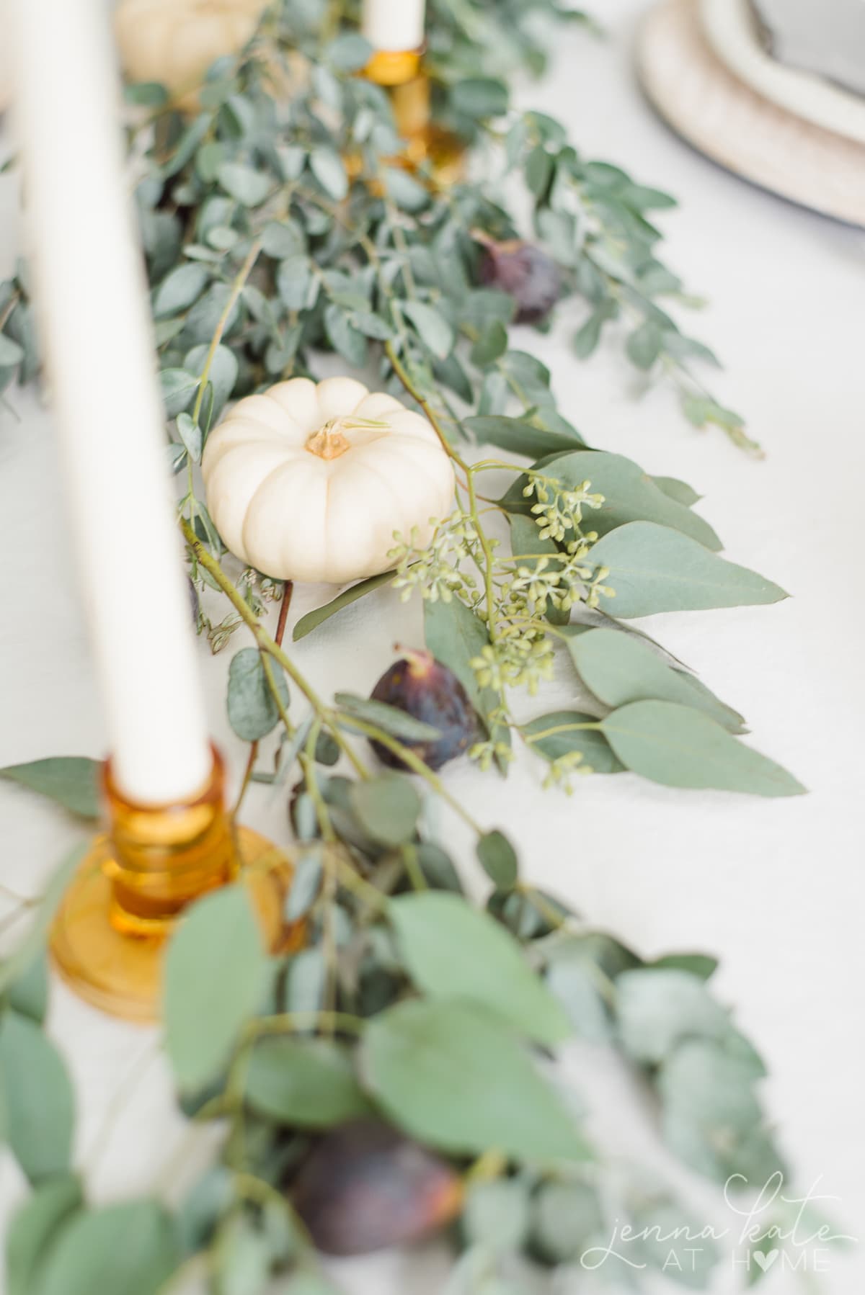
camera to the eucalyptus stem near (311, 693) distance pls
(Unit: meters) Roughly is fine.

It's roughly 0.51 meters from the lens.

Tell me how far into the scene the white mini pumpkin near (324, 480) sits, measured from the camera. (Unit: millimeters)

Roughly 581 millimeters.

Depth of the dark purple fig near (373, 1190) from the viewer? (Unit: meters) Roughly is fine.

It's roughly 0.39 meters from the lens.

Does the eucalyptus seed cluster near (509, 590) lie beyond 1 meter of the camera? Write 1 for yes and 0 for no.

0

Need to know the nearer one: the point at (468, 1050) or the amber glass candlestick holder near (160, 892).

Pretty sure it's the point at (468, 1050).

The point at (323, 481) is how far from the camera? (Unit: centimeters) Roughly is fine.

That's 58 centimeters.

